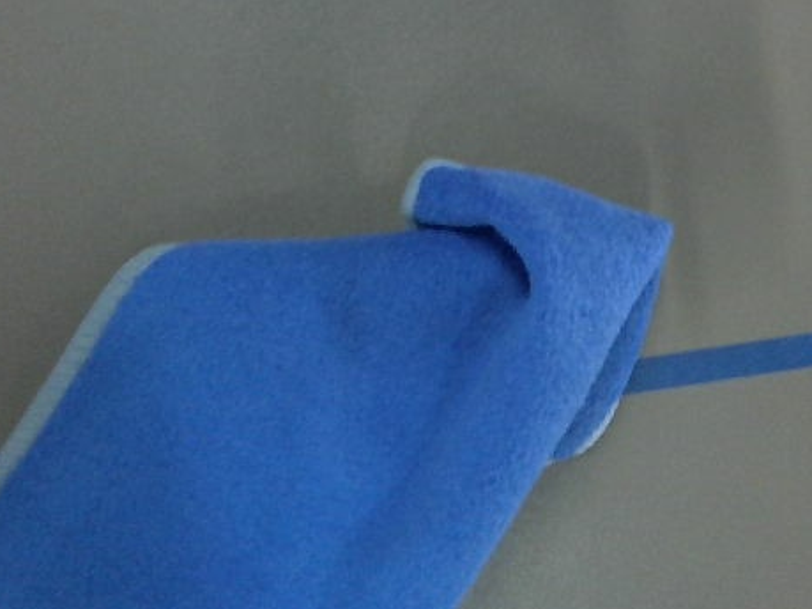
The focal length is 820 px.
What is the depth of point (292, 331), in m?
0.214
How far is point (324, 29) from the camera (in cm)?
22.9
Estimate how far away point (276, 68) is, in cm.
22.8
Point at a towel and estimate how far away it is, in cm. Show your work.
Location: (280, 431)
Endpoints: (41, 392), (620, 392)
Size in pixels = 620 - 41 = 579 px
Real size ≈ 15.5 cm
Depth = focal length × real size / size in pixels = 820 × 15.5 / 579 = 22.0 cm
